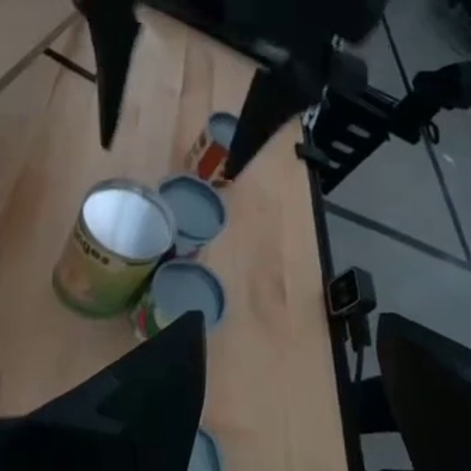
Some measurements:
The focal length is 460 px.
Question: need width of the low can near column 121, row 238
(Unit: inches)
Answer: 2.3

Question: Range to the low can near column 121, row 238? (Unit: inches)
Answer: 12.1

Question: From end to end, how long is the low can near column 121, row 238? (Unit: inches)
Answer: 4.4

